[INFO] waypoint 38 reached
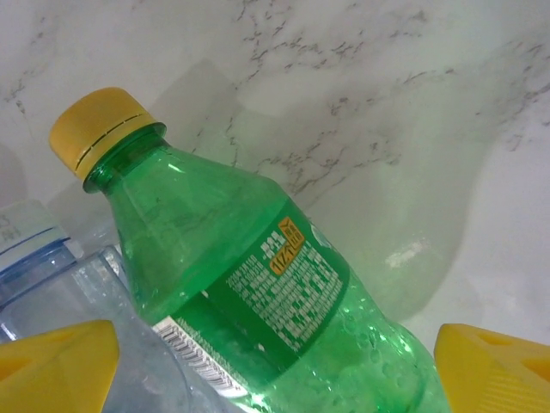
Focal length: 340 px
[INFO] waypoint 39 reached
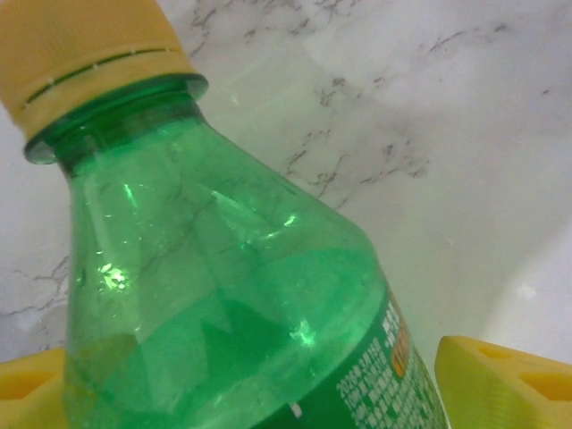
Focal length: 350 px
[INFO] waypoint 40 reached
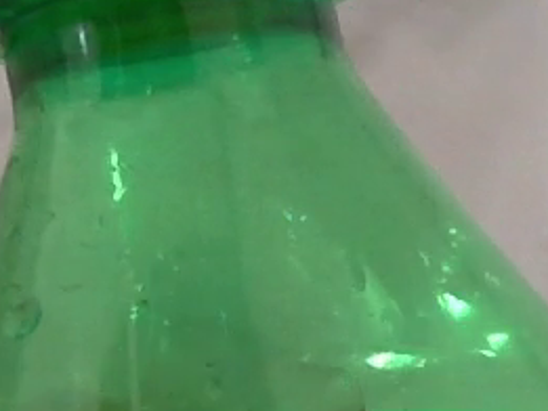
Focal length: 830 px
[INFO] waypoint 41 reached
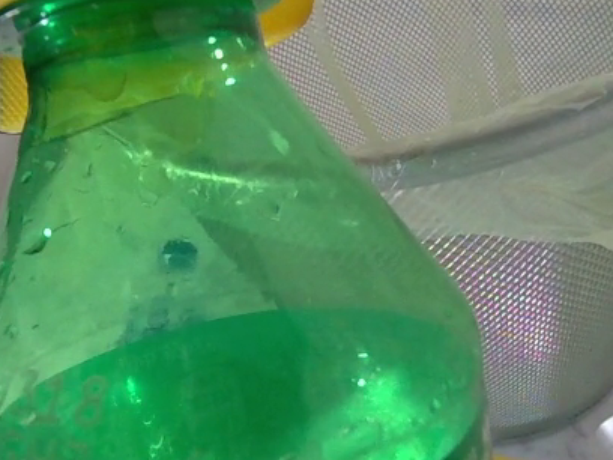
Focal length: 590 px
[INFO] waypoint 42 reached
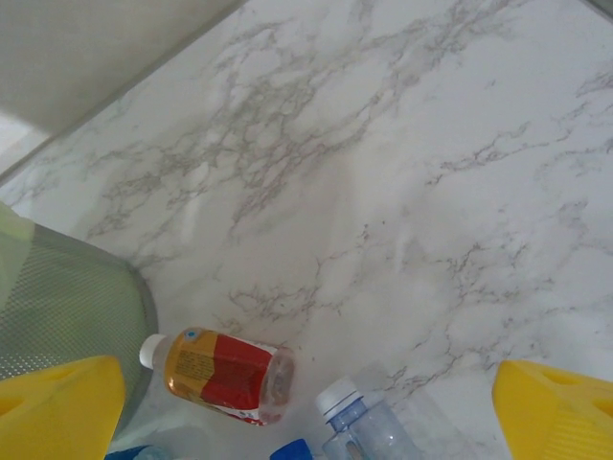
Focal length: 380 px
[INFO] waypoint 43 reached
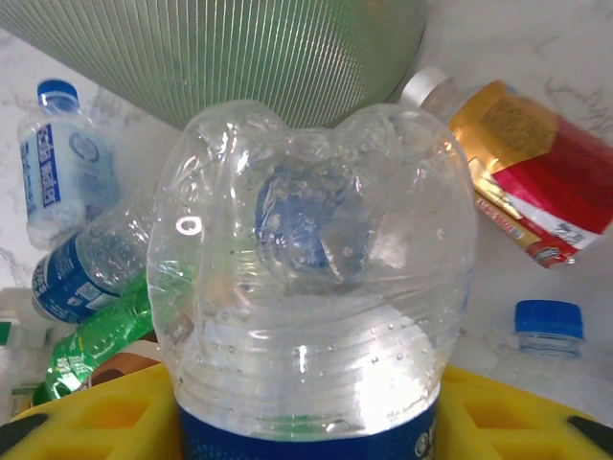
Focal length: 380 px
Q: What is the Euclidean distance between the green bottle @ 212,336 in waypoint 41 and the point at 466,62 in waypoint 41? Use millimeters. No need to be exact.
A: The estimated distance from the point at 466,62 in waypoint 41 to the green bottle @ 212,336 in waypoint 41 is 376 mm.
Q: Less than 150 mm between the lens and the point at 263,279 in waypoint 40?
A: Yes.
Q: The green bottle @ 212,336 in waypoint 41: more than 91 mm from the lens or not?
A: No.
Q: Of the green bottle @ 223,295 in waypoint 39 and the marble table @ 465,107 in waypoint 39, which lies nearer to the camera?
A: Between the green bottle @ 223,295 in waypoint 39 and the marble table @ 465,107 in waypoint 39, the one that comes first in depth is the green bottle.
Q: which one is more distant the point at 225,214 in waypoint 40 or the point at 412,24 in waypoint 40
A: Of the point at 225,214 in waypoint 40 and the point at 412,24 in waypoint 40, the one farther from the camera is the point at 412,24 in waypoint 40.
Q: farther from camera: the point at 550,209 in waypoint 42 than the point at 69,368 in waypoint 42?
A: Yes.
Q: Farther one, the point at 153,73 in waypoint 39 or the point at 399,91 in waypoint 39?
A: Comparing the point at 399,91 in waypoint 39 and the point at 153,73 in waypoint 39, the more distant object is the point at 399,91 in waypoint 39.
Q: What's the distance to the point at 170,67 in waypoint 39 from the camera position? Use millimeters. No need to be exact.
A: By my estimate, the point at 170,67 in waypoint 39 is 67 mm from the camera.
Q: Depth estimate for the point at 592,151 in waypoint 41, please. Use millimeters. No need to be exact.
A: The point at 592,151 in waypoint 41 sits 130 mm from the camera.
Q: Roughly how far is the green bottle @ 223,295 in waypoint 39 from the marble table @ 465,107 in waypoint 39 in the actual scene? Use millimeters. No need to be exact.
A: The Euclidean distance from the green bottle @ 223,295 in waypoint 39 to the marble table @ 465,107 in waypoint 39 measures 78 mm.
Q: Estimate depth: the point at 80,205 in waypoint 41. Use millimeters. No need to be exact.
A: The range from the camera to the point at 80,205 in waypoint 41 is 61 mm.
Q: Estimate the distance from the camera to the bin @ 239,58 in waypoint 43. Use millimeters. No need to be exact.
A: The bin @ 239,58 in waypoint 43 sits 163 mm from the camera.
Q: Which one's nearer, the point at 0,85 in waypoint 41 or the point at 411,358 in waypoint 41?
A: The nearer to the camera, of the point at 0,85 in waypoint 41 and the point at 411,358 in waypoint 41, is the point at 411,358 in waypoint 41.
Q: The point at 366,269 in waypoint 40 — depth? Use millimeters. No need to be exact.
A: The camera's distance to the point at 366,269 in waypoint 40 comes out to 65 mm.
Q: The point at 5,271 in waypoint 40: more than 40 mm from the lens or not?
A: Yes.
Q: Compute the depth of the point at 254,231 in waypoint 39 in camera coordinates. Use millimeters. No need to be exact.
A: By my estimate, the point at 254,231 in waypoint 39 is 66 mm from the camera.
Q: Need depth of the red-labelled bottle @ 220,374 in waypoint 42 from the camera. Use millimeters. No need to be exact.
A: Looking through the camera, the red-labelled bottle @ 220,374 in waypoint 42 is about 280 mm away.
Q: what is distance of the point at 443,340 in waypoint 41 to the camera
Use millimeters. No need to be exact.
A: The range from the camera to the point at 443,340 in waypoint 41 is 64 mm.
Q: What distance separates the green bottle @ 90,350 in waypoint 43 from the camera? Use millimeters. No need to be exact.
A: The green bottle @ 90,350 in waypoint 43 sits 245 mm from the camera.
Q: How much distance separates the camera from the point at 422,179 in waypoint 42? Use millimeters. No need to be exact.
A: In camera coordinates, the point at 422,179 in waypoint 42 has a depth of 334 mm.
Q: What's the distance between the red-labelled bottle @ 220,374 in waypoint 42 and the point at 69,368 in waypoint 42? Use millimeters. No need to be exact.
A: From the red-labelled bottle @ 220,374 in waypoint 42 to the point at 69,368 in waypoint 42 it is 210 mm.
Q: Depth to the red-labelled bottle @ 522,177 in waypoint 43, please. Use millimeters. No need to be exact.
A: Looking through the camera, the red-labelled bottle @ 522,177 in waypoint 43 is about 181 mm away.
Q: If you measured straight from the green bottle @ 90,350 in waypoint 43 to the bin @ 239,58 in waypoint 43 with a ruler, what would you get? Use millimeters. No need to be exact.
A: A straight line from the green bottle @ 90,350 in waypoint 43 to the bin @ 239,58 in waypoint 43 would be 207 mm long.
